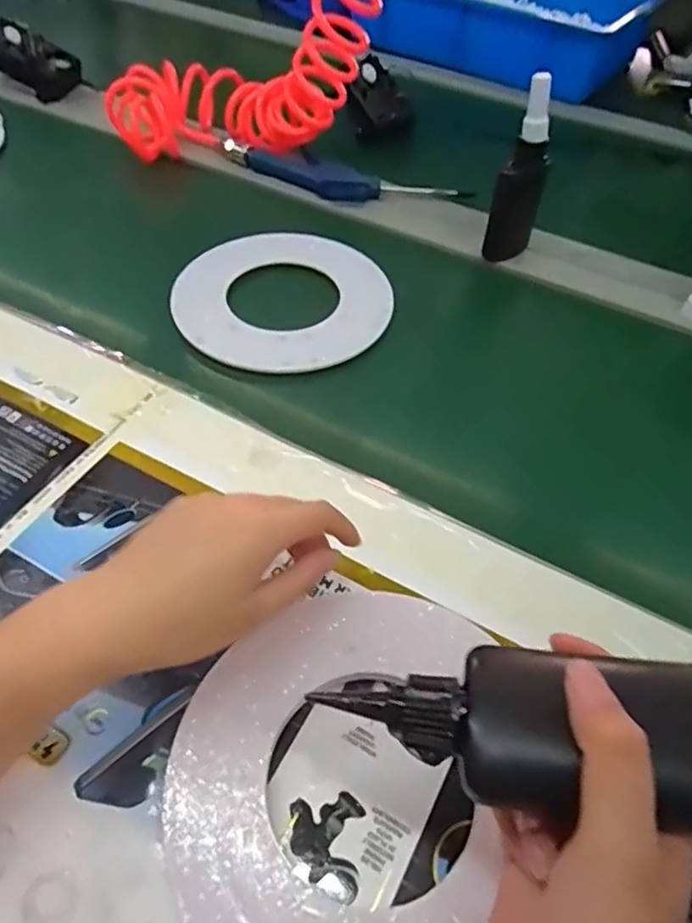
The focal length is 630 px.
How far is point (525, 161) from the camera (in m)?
0.55
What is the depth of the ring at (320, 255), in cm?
57.0
